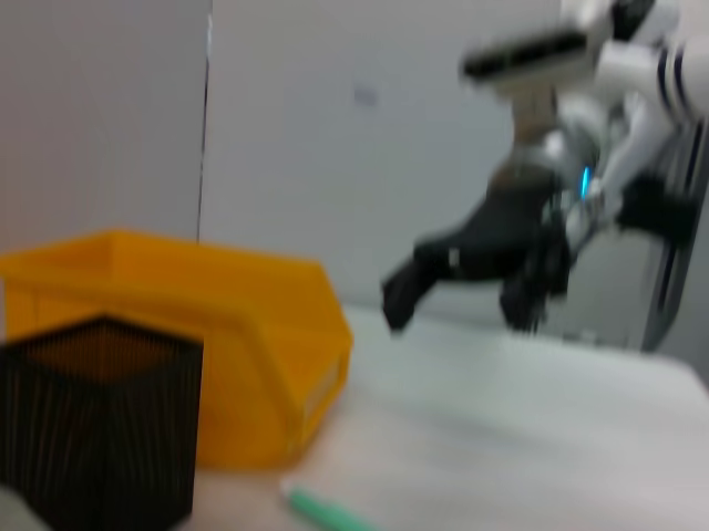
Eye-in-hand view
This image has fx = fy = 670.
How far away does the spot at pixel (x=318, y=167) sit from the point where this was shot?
roughly 0.820 meters
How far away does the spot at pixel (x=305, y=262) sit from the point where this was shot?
roughly 0.519 meters
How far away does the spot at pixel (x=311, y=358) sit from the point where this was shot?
roughly 0.522 meters
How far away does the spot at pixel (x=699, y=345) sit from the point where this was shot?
roughly 1.877 meters
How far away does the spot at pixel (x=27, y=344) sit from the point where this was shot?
roughly 0.340 meters
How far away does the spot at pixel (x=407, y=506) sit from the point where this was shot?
roughly 0.418 meters
